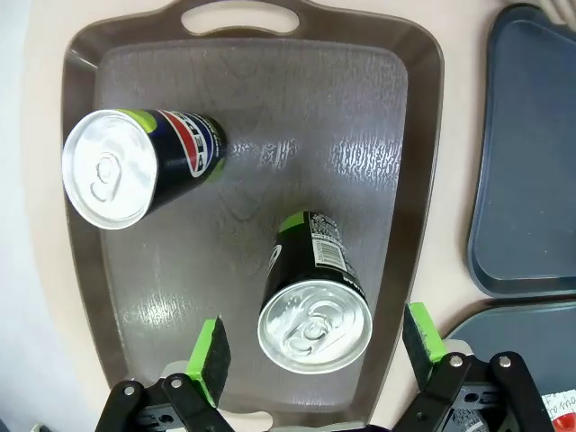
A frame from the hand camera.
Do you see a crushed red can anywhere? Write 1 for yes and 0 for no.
0

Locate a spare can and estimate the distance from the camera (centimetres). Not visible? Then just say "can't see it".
[315, 325], 14cm

